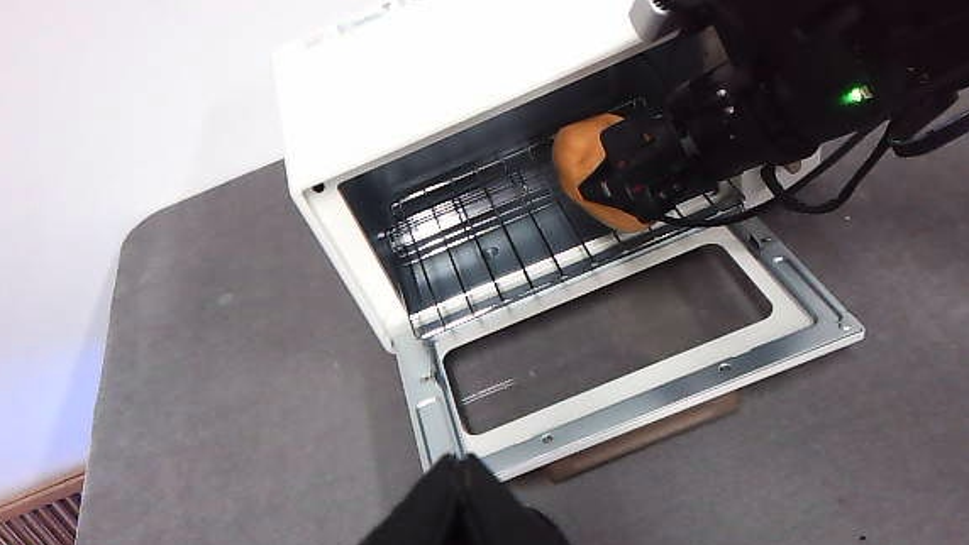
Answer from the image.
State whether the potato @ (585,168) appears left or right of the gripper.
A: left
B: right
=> B
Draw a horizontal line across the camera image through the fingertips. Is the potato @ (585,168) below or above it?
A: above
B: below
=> A
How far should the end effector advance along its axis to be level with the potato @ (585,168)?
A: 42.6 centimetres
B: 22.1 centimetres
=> A
